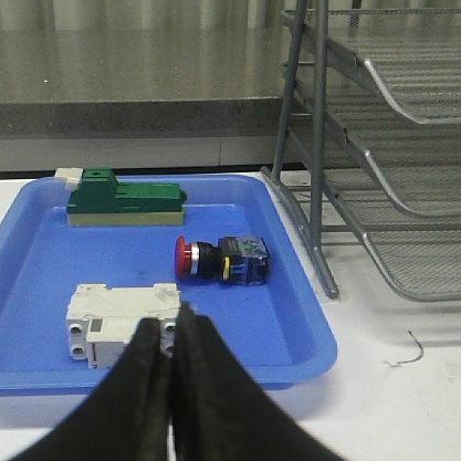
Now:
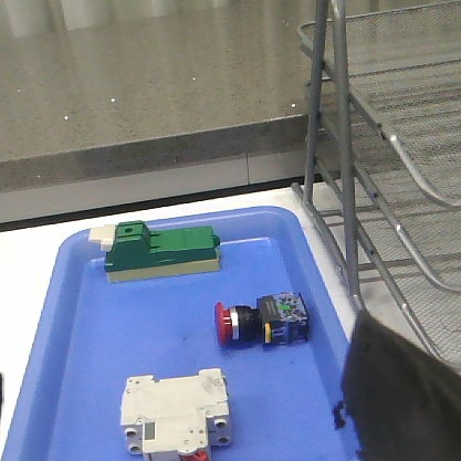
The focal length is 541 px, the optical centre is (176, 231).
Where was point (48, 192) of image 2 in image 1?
[17, 145]
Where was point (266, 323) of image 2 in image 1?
[227, 257]
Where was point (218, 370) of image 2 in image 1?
[173, 285]
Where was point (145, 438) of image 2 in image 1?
[90, 330]
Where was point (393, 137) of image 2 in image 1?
[367, 61]
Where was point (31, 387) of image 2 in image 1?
out of view
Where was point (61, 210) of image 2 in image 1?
[28, 166]
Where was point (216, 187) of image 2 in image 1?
[187, 162]
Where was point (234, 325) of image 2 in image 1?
[194, 259]
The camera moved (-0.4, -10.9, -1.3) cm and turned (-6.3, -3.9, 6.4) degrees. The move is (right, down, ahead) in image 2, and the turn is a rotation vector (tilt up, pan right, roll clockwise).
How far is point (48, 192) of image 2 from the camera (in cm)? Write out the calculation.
Match in image 1: (17, 145)
Lens distortion: small
Corrected for the turn = (17, 145) rotated by (6.3, 3.9, -6.4) degrees = (41, 101)
Parallax in y = 101 - 192 = -91 px
Pixels from centre = 101 - 231 = -130 px
Depth = (focal length * move down - pixels from centre * move ahead) / parallax = (541 * (-10.9) - (-130) * (-1.3)) / (-91) = (-5896.9 - 169) / (-91) = -6065.9 / (-91) = 66.7 cm
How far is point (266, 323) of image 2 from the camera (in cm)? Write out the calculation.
Match in image 1: (227, 257)
Lens distortion: small
Corrected for the turn = (227, 257) rotated by (6.3, 3.9, -6.4) degrees = (264, 190)
Parallax in y = 190 - 323 = -133 px
Pixels from centre = 190 - 231 = -41 px
Depth = (focal length * move down - pixels from centre * move ahead) / parallax = (541 * (-10.9) - (-41) * (-1.3)) / (-133) = (-5896.9 - 53.3) / (-133) = -5950.2 / (-133) = 44.7 cm
